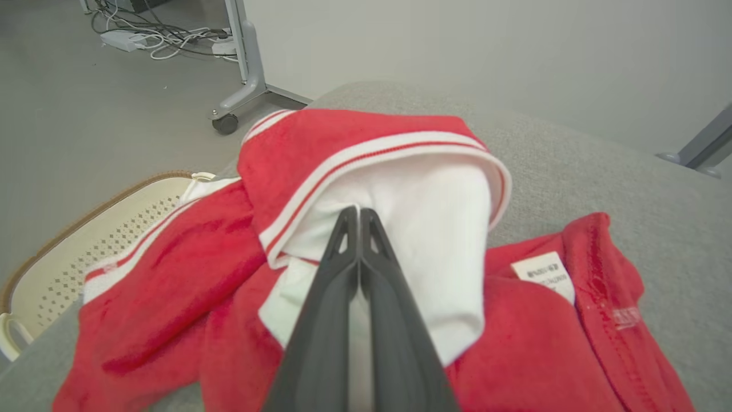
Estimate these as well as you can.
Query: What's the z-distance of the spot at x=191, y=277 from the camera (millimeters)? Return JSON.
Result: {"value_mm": 116}
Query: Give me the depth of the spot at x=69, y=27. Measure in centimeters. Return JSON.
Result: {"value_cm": 131.9}
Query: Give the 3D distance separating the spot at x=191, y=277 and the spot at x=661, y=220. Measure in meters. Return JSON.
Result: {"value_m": 0.290}
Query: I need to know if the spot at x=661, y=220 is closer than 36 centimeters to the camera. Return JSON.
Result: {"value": true}
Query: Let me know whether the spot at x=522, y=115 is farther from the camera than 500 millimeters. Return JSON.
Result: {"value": false}
